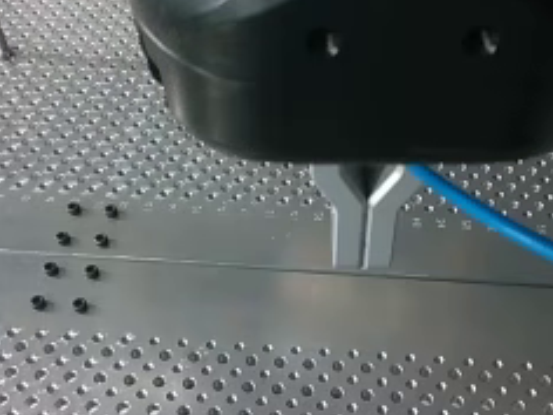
Pixel (310, 371) has a depth from the camera of 48 centimeters.
Measured from the camera, the farther of pixel (444, 270) and pixel (134, 97) is pixel (134, 97).
Measured from the camera, pixel (511, 266) is 54 centimeters away.
The range from the camera to pixel (249, 348) is 50 centimeters.
Pixel (52, 289) is at a depth of 53 centimeters.
Between pixel (444, 270) and pixel (249, 348), the distance is 16 centimeters.
The depth at pixel (160, 263) is 55 centimeters.
